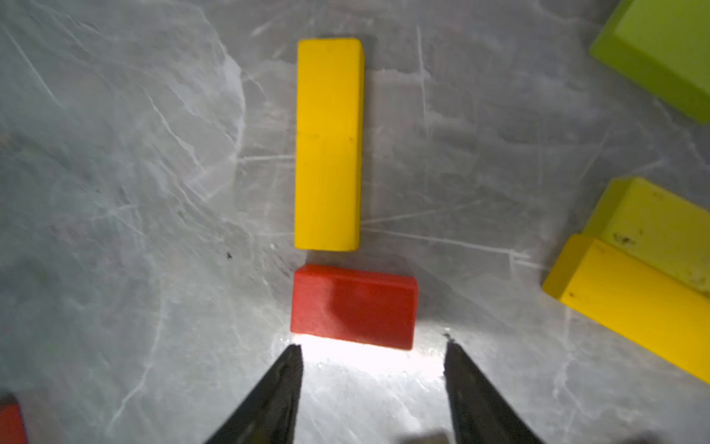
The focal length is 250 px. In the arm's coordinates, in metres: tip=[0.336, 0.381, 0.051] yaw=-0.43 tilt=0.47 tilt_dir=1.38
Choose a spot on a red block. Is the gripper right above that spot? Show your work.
Red block: pixel (353, 306)
Spot straight below the gripper: (369, 333)
Error right in the image ≈ -0.008 m
Error up in the image ≈ 0.012 m
Image right, in the arm's axes = (cos(yaw), sin(yaw)) = (cos(-0.43), sin(-0.43)) = (0.909, -0.417)
Image up, in the arm's axes = (-sin(yaw), cos(yaw)) = (0.417, 0.909)
Move = error right · image right + error up · image up = -0.008 · (0.909, -0.417) + 0.012 · (0.417, 0.909) = (-0.002, 0.014) m
New position = tip + move = (0.336, 0.381) + (-0.002, 0.014) = (0.334, 0.395) m
Distance to move = √((-0.002)² + 0.014²) = 0.014 m
Lined up (within 0.02 m)? 0.014 < 0.02, so yes
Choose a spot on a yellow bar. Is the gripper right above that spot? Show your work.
Yellow bar: pixel (642, 219)
Spot straight below the gripper: (369, 333)
Error right in the image ≈ 0.114 m
Error up in the image ≈ 0.051 m
Image right, in the arm's axes = (cos(yaw), sin(yaw)) = (cos(-0.43), sin(-0.43)) = (0.909, -0.417)
Image up, in the arm's axes = (-sin(yaw), cos(yaw)) = (0.417, 0.909)
Move = error right · image right + error up · image up = 0.114 · (0.909, -0.417) + 0.051 · (0.417, 0.909) = (0.125, -0.001) m
New position = tip + move = (0.336, 0.381) + (0.125, -0.001) = (0.461, 0.380) m
Distance to move = √(0.125² + (-0.001)²) = 0.125 m
Lined up (within 0.02 m)? 0.125 ≥ 0.02, so no
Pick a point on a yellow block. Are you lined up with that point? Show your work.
Yellow block: pixel (331, 59)
Spot straight below the gripper: (369, 333)
Error right in the image ≈ -0.018 m
Error up in the image ≈ 0.117 m
Image right, in the arm's axes = (cos(yaw), sin(yaw)) = (cos(-0.43), sin(-0.43)) = (0.909, -0.417)
Image up, in the arm's axes = (-sin(yaw), cos(yaw)) = (0.417, 0.909)
Move = error right · image right + error up · image up = -0.018 · (0.909, -0.417) + 0.117 · (0.417, 0.909) = (0.032, 0.114) m
New position = tip + move = (0.336, 0.381) + (0.032, 0.114) = (0.368, 0.495) m
Distance to move = √(0.032² + 0.114²) = 0.118 m
Lined up (within 0.02 m)? 0.118 ≥ 0.02, so no
